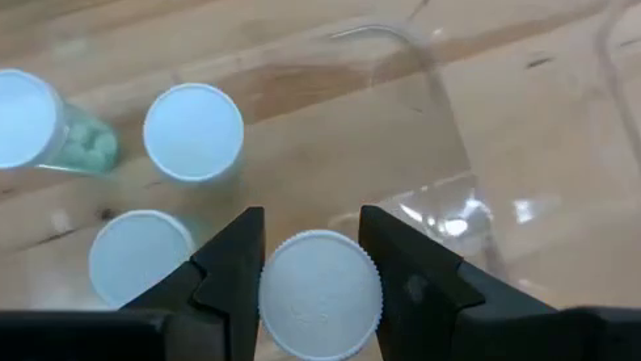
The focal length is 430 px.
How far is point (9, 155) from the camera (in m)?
0.107
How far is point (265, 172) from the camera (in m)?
0.174
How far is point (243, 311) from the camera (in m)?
0.074
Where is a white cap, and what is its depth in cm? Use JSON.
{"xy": [320, 296], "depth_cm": 8.4}
